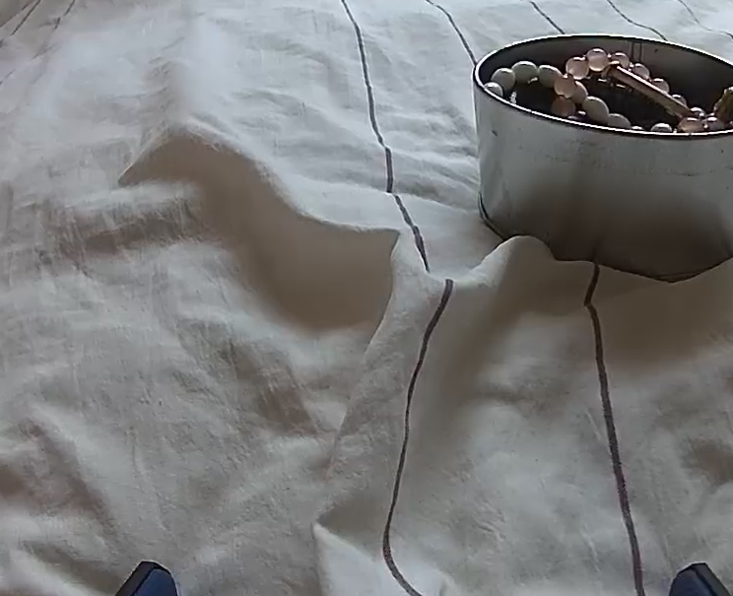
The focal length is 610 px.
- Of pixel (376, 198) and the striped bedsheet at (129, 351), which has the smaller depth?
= striped bedsheet at (129, 351)
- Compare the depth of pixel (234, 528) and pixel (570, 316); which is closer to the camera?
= pixel (234, 528)
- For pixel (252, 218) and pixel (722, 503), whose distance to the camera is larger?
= pixel (252, 218)
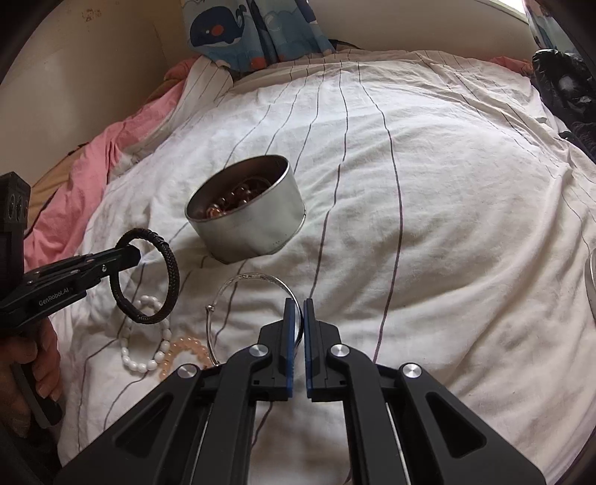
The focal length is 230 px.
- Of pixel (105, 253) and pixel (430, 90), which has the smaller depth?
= pixel (105, 253)
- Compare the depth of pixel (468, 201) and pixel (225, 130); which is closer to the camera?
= pixel (468, 201)
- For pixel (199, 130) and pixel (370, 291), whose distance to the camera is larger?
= pixel (199, 130)
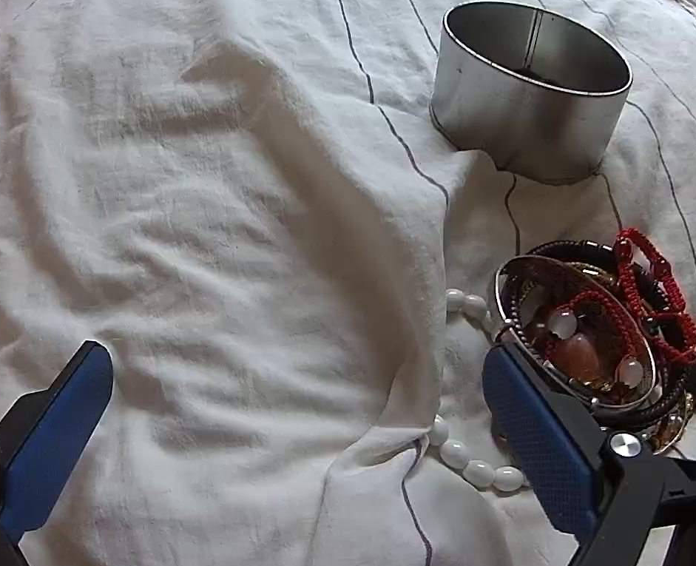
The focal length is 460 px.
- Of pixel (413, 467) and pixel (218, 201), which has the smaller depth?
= pixel (413, 467)
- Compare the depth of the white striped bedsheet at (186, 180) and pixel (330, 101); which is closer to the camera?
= white striped bedsheet at (186, 180)
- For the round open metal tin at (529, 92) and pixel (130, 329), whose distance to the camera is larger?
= round open metal tin at (529, 92)
